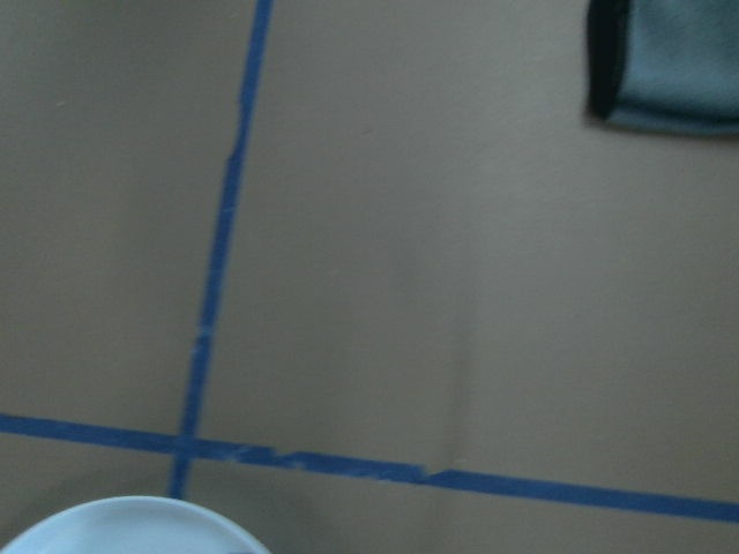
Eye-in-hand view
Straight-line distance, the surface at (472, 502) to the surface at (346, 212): 16.9 centimetres.
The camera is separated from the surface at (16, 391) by 28.8 centimetres.
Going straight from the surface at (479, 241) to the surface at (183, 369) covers 17.8 centimetres.
